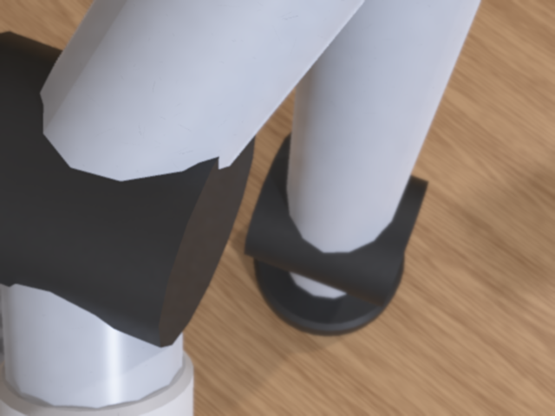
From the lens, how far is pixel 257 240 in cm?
52.5

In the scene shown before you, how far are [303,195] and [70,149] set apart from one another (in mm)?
215

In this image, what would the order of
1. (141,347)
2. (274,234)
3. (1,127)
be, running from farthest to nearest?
(274,234)
(141,347)
(1,127)

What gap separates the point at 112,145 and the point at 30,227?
3.8 cm

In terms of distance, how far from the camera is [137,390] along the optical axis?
0.995 ft

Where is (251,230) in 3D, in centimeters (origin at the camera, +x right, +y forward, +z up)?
(-1.6, 52.3, -1.3)

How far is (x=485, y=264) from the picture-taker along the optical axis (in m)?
0.667

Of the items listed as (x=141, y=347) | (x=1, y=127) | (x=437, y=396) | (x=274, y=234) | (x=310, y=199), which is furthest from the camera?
(x=437, y=396)

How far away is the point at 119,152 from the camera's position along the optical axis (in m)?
0.259

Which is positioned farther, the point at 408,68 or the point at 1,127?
the point at 408,68

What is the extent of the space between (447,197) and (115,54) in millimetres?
474

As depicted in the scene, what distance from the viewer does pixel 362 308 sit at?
621 millimetres

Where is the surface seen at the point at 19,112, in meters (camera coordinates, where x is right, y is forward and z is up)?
(-0.081, 0.272, 0.030)

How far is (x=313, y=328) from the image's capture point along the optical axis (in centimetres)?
62.1

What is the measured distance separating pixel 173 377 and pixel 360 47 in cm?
13.9

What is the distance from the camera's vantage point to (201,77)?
0.242 m

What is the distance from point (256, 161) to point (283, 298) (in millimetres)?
126

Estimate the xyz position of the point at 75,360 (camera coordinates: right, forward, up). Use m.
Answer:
(-0.069, 0.293, -0.052)

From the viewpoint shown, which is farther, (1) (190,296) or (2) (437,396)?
(2) (437,396)

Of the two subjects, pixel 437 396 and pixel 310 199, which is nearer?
pixel 310 199

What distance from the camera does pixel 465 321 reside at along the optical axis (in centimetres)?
65.3

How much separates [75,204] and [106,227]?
1.2 cm

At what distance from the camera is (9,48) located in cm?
28.8
